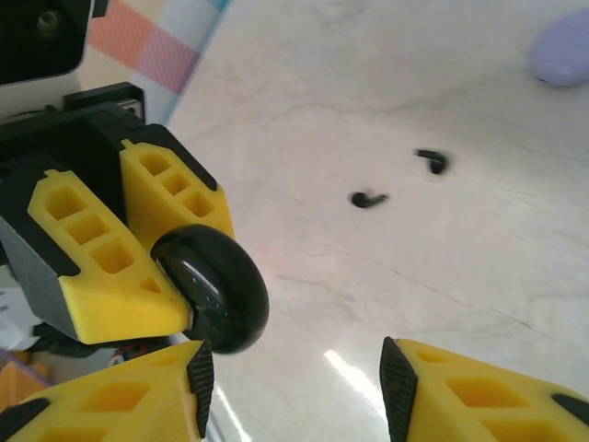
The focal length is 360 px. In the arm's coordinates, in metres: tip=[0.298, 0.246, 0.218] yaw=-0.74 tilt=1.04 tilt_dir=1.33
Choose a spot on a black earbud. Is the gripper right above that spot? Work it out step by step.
Black earbud: at (438, 161)
Spot straight below the gripper: (491, 364)
Gap right in the picture ~ -0.004 m
Gap up in the picture ~ 0.152 m
Picture right, in the arm's axes = (cos(yaw), sin(yaw)) = (cos(-0.74), sin(-0.74)) = (0.738, -0.674)
Picture up, in the arm's axes = (-sin(yaw), cos(yaw)) = (0.674, 0.738)
Move = gap right * picture right + gap up * picture up = -0.004 * (0.738, -0.674) + 0.152 * (0.674, 0.738) = (0.099, 0.115) m
New position = tip + move = (0.298, 0.246) + (0.099, 0.115) = (0.397, 0.361) m
Distance to move = sqrt(0.099**2 + 0.115**2) = 0.152 m
Lined up (within 0.02 m)? 0.152 >= 0.02, so no
